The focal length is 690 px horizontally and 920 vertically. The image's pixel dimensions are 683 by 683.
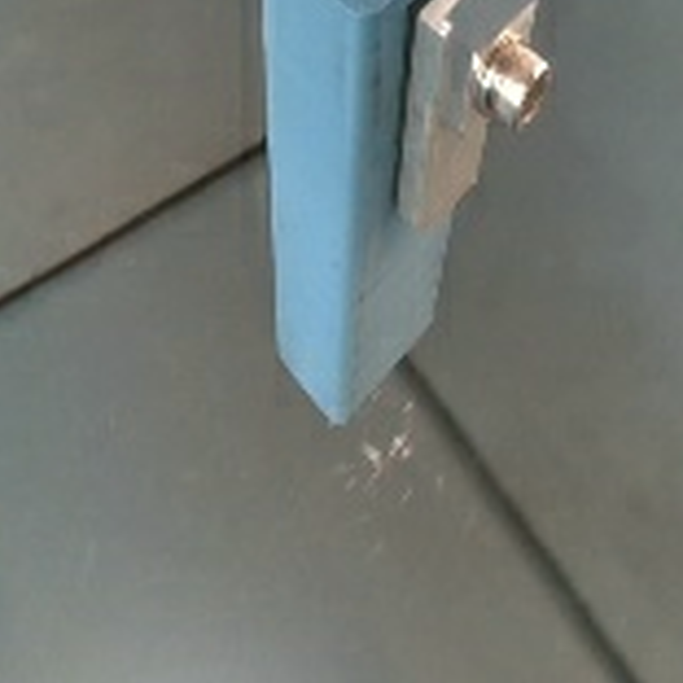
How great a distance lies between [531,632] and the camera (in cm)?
31.6

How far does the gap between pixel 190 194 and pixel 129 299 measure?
6.9 centimetres

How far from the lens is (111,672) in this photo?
1.000ft

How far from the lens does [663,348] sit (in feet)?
0.974

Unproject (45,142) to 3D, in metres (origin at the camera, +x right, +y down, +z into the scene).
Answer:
(-0.169, -0.086, 0.384)

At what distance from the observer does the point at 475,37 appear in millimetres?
111

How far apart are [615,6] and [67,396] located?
31.3 cm

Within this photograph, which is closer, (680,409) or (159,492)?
(680,409)

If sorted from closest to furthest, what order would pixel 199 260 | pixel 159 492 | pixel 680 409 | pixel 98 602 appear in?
pixel 680 409
pixel 98 602
pixel 159 492
pixel 199 260

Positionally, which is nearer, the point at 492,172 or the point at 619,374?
the point at 619,374

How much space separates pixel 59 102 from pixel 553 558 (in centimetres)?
32.1

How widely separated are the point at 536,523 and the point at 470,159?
8.52 inches

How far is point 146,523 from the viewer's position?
0.335 m

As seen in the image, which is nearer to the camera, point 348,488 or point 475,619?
point 475,619

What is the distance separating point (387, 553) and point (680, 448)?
0.134 m

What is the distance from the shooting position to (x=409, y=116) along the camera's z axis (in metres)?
0.124

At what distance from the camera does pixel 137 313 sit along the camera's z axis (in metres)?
0.390

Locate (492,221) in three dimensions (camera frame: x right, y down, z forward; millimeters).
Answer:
(77, -46, 347)

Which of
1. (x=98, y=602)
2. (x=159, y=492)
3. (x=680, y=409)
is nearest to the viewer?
(x=680, y=409)

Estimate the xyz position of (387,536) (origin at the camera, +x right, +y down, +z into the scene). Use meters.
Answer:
(0.022, 0.069, 0.335)

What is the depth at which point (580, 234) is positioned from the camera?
1.050ft

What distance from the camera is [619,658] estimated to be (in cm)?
30.9
